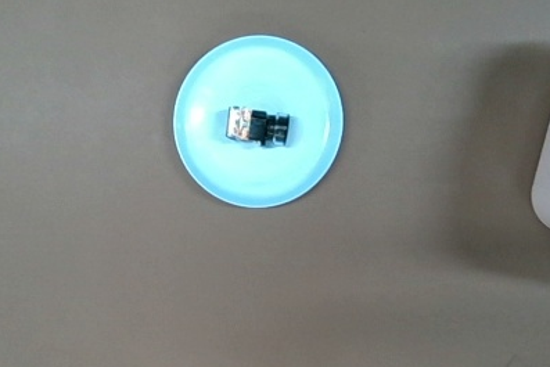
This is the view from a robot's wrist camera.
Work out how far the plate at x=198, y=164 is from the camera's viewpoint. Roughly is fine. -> 0.61 m
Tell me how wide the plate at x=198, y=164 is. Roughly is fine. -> 0.19 m
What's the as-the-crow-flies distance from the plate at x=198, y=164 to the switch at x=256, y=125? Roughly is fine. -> 0.08 m
